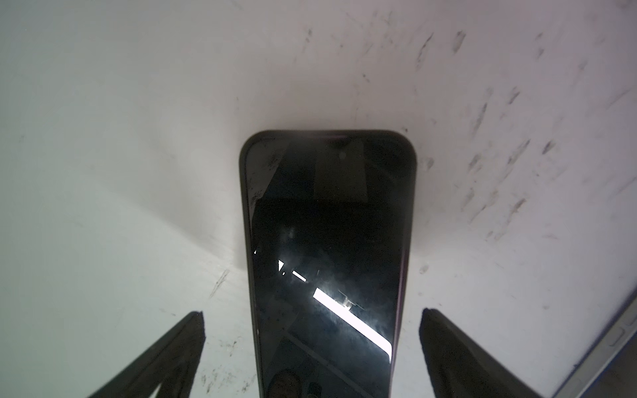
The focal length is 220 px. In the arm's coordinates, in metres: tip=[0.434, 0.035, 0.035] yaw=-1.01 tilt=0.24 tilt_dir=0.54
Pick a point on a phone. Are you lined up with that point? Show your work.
Phone: at (328, 184)
Spot straight below the gripper: (314, 295)
Offset right in the picture ≈ 0.007 m
Offset up in the picture ≈ 0.052 m
Picture right, in the arm's axes = (cos(yaw), sin(yaw)) = (cos(-1.01), sin(-1.01)) = (0.532, -0.847)
Picture up, in the arm's axes = (-sin(yaw), cos(yaw)) = (0.847, 0.532)
Move = offset right · picture right + offset up · picture up = 0.007 · (0.532, -0.847) + 0.052 · (0.847, 0.532) = (0.048, 0.022) m
Target = tip + move = (0.434, 0.035) + (0.048, 0.022) = (0.482, 0.057) m
Distance to move = √(0.048² + 0.022²) = 0.053 m
Lined up (within 0.02 m)? 0.053 ≥ 0.02, so no
